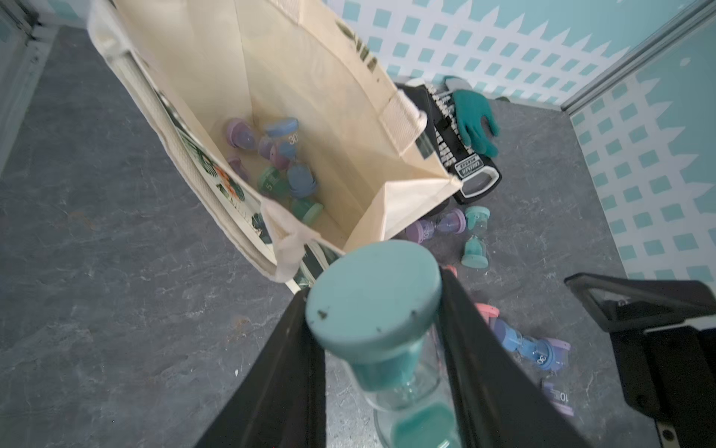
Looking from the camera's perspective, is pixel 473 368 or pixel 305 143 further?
pixel 305 143

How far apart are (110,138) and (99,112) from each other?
0.047 m

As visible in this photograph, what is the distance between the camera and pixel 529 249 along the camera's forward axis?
52.1cm

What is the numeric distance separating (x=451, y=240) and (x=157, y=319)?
46.6 centimetres

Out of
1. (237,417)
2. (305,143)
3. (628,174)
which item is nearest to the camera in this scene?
(237,417)

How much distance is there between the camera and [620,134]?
0.627 metres

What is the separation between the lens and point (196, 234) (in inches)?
14.65

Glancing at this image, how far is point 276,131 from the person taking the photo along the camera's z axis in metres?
0.346

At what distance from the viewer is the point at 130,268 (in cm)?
32.6

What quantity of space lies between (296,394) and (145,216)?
40.5 centimetres

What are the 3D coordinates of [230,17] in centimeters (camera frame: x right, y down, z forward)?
(-12.3, -18.7, 24.7)

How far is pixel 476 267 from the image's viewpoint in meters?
0.470

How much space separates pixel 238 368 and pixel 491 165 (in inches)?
20.65

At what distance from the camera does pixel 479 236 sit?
495mm

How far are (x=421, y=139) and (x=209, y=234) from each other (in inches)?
13.24

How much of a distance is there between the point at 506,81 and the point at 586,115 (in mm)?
294

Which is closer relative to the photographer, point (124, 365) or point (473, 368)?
point (473, 368)

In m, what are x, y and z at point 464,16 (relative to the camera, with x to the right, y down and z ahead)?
(0.203, -0.350, 0.461)

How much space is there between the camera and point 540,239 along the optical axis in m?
0.539

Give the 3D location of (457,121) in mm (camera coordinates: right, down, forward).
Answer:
(209, -186, 508)

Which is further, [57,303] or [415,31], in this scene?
[415,31]

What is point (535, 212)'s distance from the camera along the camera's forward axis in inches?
22.15

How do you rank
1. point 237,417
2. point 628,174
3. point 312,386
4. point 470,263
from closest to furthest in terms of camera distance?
point 237,417
point 312,386
point 470,263
point 628,174
